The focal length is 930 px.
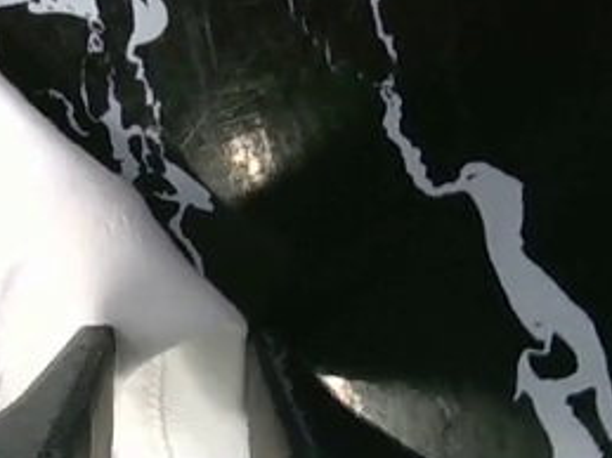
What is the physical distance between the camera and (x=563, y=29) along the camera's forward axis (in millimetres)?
123

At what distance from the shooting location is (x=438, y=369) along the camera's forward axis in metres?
0.146

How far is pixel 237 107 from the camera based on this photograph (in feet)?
0.461

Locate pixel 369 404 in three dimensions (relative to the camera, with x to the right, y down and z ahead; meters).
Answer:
(0.010, 0.028, 0.152)

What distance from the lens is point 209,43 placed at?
138mm

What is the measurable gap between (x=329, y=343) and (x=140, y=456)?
1.60 inches

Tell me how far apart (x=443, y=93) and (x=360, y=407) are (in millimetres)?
54

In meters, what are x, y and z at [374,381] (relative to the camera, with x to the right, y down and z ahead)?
(0.011, 0.024, 0.150)

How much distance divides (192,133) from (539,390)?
0.065 m

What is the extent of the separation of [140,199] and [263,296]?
0.025 m

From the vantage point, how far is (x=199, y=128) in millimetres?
144

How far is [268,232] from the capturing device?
14.6 centimetres

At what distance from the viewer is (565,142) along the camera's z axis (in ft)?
0.420

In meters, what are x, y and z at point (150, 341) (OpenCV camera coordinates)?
(-0.025, 0.018, 0.149)

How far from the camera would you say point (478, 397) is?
146 millimetres

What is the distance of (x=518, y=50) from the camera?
0.126 metres

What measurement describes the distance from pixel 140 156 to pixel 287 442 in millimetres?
65
